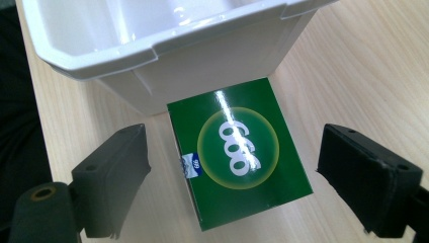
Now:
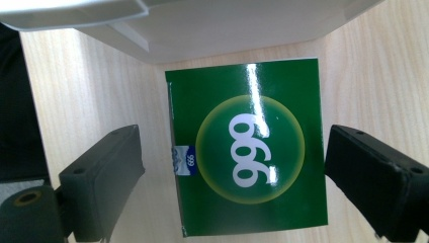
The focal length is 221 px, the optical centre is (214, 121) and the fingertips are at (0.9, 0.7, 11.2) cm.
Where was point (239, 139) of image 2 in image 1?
[228, 139]
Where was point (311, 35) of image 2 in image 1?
[264, 71]
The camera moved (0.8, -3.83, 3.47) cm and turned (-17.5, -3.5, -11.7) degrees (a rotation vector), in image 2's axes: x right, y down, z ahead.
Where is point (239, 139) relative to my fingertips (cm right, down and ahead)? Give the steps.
Match in image 1: (228, 139)
Lens distortion: small
Without the rotation = (228, 139) rotated by (17.5, 3.5, 11.7) degrees = (245, 75)
Disparity in y = 75 - 139 = -64 px
Pixels from centre = 75 - 121 = -46 px
Depth = (focal length × move down - pixels from centre × move ahead) / disparity = (221 × (-3.83) - (-46) × 3.47) / (-64) = (-846.43 - (-159.62)) / (-64) = -686.81 / (-64) = 10.7 cm
Right of the camera = (x - centre x) × depth / focal length = (239 - 214) × 10.7 / 221 = 1.2 cm
Down from the camera = (y - centre y) × depth / focal length = (139 - 121) × 10.7 / 221 = 0.9 cm
Offset = (right, down, depth) - fingertips = (1.2, 0.9, 10.7) - (0.9, 0.7, 11.2) = (0.3, 0.2, -0.5) cm
Between the fingers? yes
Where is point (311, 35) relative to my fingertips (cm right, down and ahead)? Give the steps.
Match in image 1: (264, 71)
Lens distortion: small
Without the rotation = (264, 71) rotated by (17.5, 3.5, 11.7) degrees = (303, 6)
Disparity in y = 6 - 35 = -29 px
Pixels from centre = 6 - 121 = -115 px
Depth = (focal length × move down - pixels from centre × move ahead) / disparity = (221 × (-3.83) - (-115) × 3.47) / (-29) = (-846.43 - (-399.05)) / (-29) = -447.38 / (-29) = 15.4 cm
Right of the camera = (x - centre x) × depth / focal length = (311 - 214) × 15.4 / 221 = 6.8 cm
Down from the camera = (y - centre y) × depth / focal length = (35 - 121) × 15.4 / 221 = -6.0 cm
Offset = (right, down, depth) - fingertips = (6.8, -6.0, 15.4) - (0.9, 0.7, 11.2) = (5.9, -6.7, 4.2) cm
Between the fingers? no
